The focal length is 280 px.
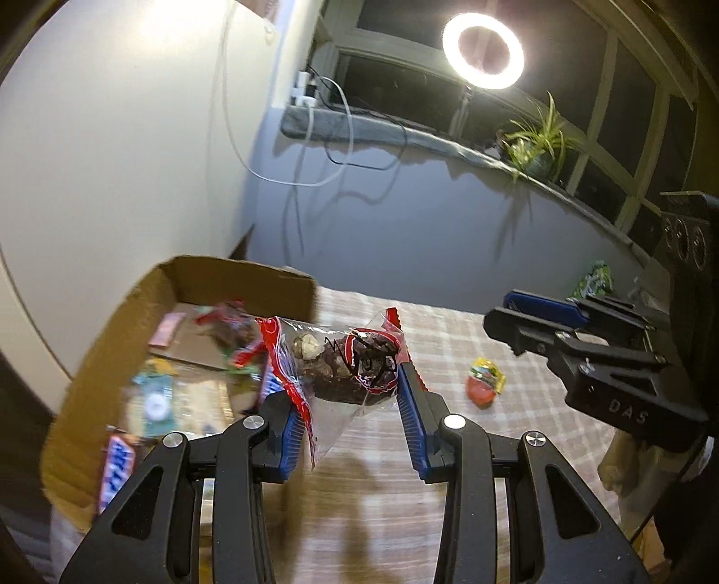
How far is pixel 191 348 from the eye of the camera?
0.219 m

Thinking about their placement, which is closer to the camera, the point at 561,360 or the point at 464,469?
the point at 464,469

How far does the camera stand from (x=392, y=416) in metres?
0.224

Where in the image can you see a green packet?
(595, 279)

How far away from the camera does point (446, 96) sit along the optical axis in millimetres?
1006

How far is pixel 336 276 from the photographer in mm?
791

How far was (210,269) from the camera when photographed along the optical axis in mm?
242

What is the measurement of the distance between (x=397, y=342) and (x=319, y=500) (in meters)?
0.138

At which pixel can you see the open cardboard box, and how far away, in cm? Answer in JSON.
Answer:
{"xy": [245, 280], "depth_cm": 25.1}

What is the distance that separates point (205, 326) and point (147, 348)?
0.065 m

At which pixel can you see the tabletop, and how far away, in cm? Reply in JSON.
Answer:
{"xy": [449, 341], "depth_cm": 31.2}

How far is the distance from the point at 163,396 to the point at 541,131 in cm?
95.9

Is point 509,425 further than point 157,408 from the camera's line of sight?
Yes

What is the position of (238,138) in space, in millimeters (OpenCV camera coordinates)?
(-216, -297, 418)

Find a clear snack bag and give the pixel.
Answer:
(346, 366)

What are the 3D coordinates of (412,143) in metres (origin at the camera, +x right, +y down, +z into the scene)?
(0.131, -0.352, 0.549)

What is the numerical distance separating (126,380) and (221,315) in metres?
0.108

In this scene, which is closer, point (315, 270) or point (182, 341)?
point (182, 341)

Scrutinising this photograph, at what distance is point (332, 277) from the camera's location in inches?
31.35

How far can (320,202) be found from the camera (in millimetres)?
654

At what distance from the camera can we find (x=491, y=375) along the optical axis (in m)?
0.261
